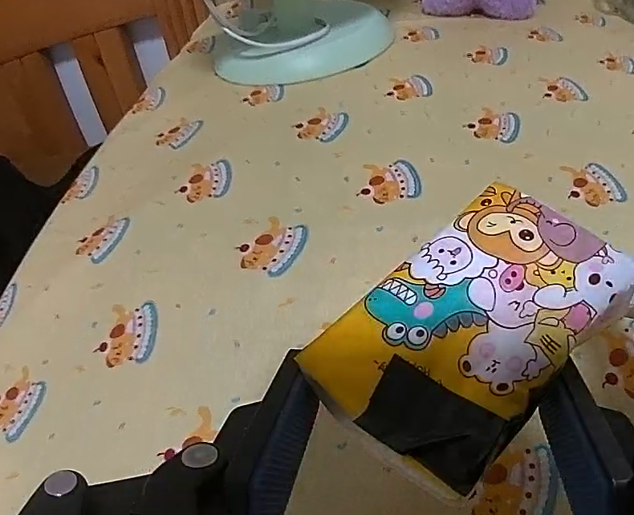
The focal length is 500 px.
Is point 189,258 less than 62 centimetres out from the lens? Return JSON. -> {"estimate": true}
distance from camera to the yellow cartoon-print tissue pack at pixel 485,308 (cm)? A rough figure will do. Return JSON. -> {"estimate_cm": 11}
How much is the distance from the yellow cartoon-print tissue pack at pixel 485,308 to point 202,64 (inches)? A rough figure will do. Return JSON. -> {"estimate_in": 17}
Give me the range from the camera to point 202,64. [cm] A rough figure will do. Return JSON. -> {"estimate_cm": 46}
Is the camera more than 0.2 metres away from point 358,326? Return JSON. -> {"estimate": false}
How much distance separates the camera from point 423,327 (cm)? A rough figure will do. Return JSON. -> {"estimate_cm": 11}
